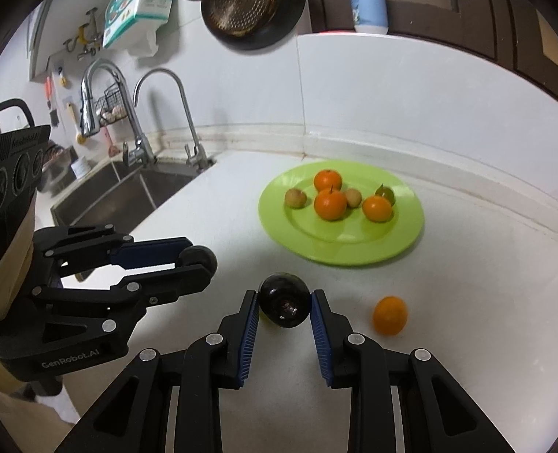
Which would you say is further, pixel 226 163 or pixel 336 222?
pixel 226 163

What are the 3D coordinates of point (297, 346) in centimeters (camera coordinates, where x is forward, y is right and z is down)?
(17.3, 1.5, 10.3)

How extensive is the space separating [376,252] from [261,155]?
343 millimetres

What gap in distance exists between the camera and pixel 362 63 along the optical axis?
28.0 centimetres

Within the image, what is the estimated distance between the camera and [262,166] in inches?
16.93

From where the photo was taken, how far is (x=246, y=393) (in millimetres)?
144

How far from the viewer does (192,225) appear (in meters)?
0.318

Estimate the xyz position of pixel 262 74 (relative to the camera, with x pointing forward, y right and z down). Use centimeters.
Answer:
(37.6, -3.4, -30.4)

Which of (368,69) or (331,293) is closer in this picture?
(331,293)

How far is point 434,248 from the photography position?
228 mm

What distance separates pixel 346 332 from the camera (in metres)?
0.083

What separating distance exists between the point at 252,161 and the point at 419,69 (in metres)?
0.366

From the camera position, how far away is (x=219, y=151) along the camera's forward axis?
20.89 inches

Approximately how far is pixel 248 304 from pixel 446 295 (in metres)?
0.206

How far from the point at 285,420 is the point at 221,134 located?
0.563 m

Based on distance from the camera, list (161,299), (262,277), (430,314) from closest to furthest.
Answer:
1. (161,299)
2. (430,314)
3. (262,277)

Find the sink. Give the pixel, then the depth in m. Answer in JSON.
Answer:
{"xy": [108, 193], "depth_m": 0.530}

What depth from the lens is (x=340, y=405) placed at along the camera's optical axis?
12.8 cm
